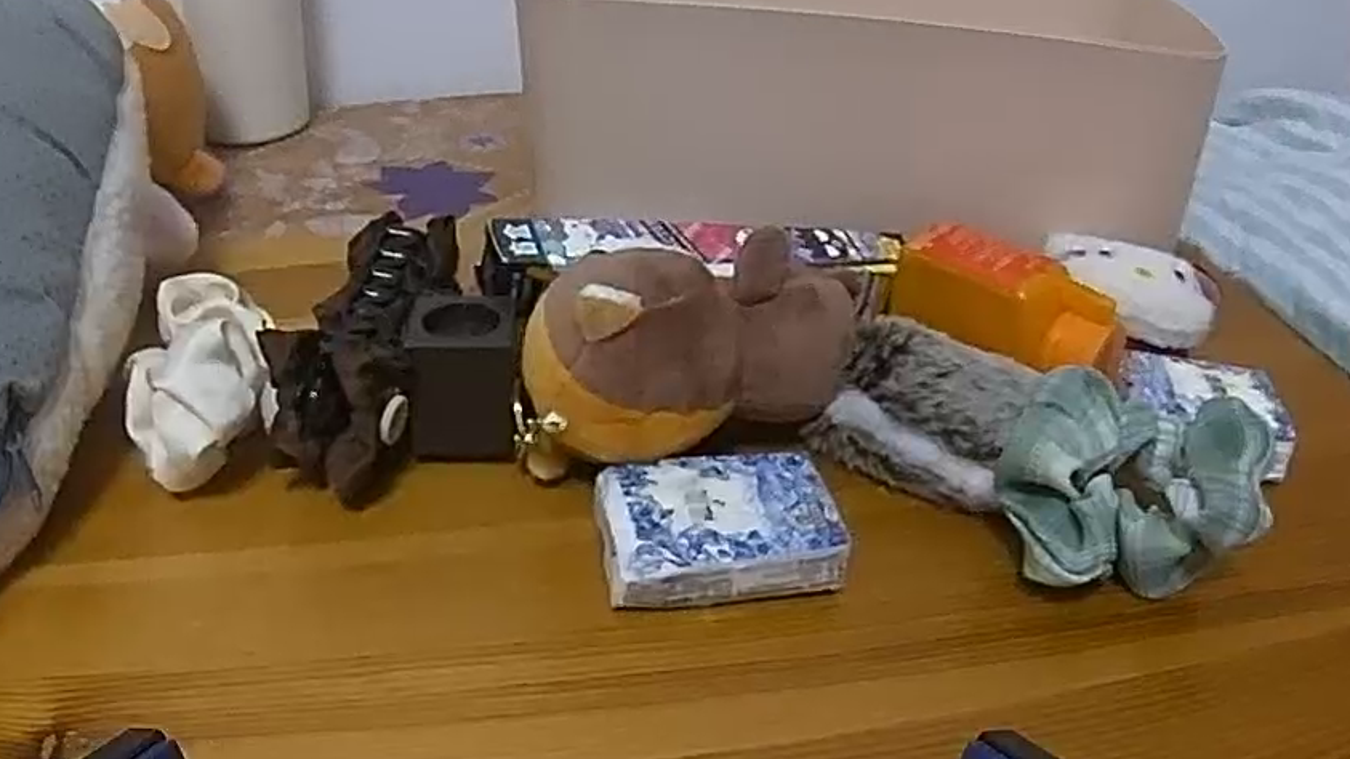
Width-wise, the brown plush toy at <644, 353> comes in at six centimetres.
The picture puts the container at <707, 71> at a depth of forty-three centimetres.
In this photo, of the brown plush toy at <644, 353> and the orange-brown stuffed toy at <173, 48>, the more distant one is the orange-brown stuffed toy.
